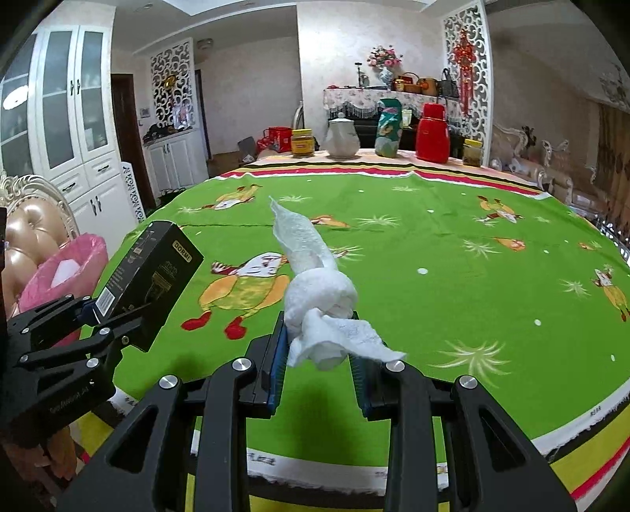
What's the z-distance of the crumpled white paper towel at pixel 315,291 from the camera? A rough figure will do.
About 106 millimetres

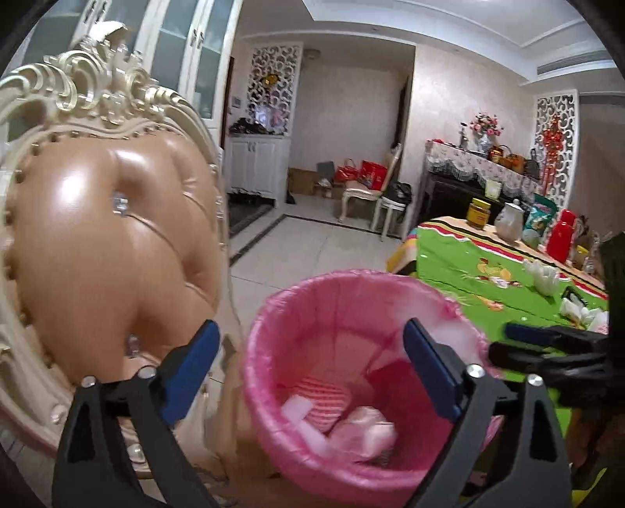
What's the z-distance of the pink bin at pixel 371,319 from the camera? A rough figure will do.
About 286 millimetres

